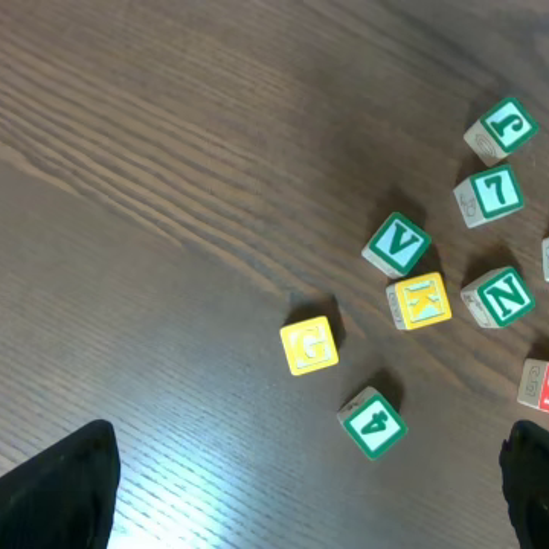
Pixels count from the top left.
(1) To correct an aim that landed on the small green-lettered wooden cube at pixel (488,192) when the yellow-faced cube at pixel (308,337) was the target, which way in the image should it move, left or right?
Solution: left
(2) Would the small green-lettered wooden cube at pixel (488,192) survive a crop that discards the left half of the image?
Solution: yes
